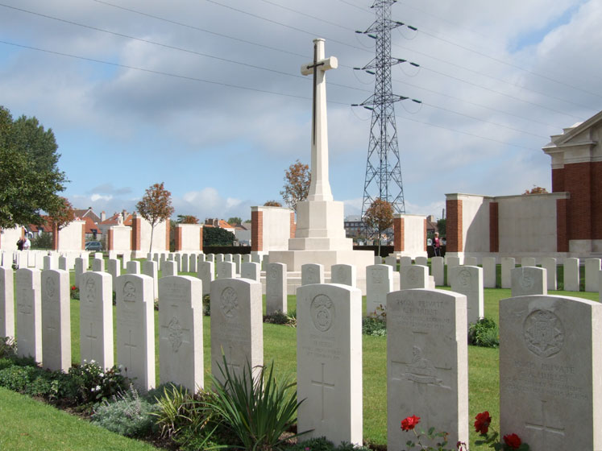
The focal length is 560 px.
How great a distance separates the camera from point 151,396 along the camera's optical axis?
18.8ft

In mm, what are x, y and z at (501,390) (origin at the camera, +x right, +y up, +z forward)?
(1413, -1161, 3946)

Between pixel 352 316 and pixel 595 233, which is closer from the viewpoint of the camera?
pixel 352 316

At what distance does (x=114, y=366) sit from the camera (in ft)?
20.8

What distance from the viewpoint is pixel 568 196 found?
88.7 ft

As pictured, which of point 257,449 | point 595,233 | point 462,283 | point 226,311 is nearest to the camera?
point 257,449

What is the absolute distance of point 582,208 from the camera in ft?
87.6

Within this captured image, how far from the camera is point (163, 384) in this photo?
5884mm

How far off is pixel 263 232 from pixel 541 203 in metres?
15.9

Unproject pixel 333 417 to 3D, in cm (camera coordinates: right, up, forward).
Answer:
(26, -157, 458)

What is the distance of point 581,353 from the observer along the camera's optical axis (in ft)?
11.6

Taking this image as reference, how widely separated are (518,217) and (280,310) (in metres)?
20.3

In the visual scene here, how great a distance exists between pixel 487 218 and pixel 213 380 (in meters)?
26.8

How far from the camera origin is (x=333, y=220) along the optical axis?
1726cm

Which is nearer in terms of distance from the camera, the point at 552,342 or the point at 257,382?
the point at 552,342

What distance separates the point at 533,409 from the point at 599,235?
85.1 ft

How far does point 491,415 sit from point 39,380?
16.6ft

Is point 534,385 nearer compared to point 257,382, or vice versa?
point 534,385

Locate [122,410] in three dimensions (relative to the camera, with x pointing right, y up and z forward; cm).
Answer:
(-171, -177, 536)

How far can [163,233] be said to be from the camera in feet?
146

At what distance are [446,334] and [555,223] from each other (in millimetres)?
25856

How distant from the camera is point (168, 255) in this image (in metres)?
32.0

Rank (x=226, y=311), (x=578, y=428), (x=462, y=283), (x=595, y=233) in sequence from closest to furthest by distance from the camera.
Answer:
(x=578, y=428) → (x=226, y=311) → (x=462, y=283) → (x=595, y=233)
